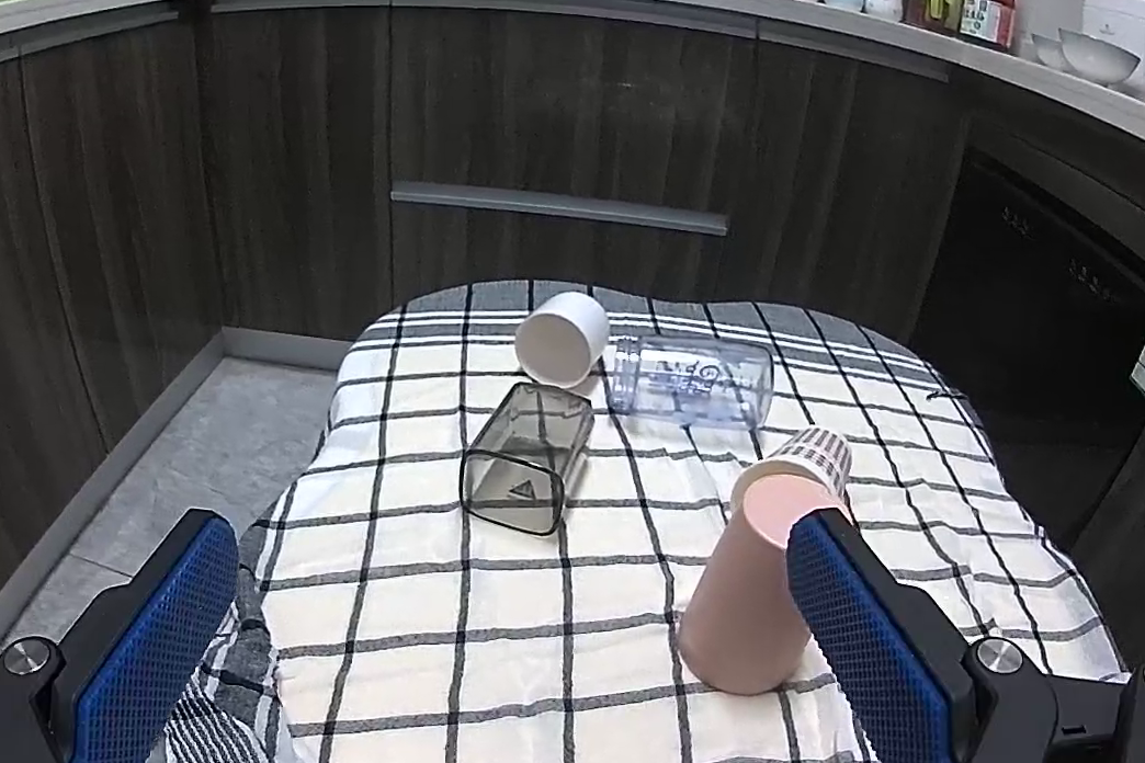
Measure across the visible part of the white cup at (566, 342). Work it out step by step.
Real span ≈ 6.7 cm
Opposite edges: (534, 310), (593, 369)
Span in pixels = √((593 - 534)² + (369 - 310)²) = 83 px
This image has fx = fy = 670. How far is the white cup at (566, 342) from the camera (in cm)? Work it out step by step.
Depth = focal length × real span / span in pixels = 670 × 6.7 / 83 = 54.1 cm
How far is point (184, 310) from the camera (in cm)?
118.7
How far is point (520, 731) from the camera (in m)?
0.287
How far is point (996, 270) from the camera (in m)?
0.845
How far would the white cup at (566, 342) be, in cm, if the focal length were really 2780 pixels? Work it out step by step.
Depth = focal length × real span / span in pixels = 2780 × 6.7 / 83 = 224.4 cm
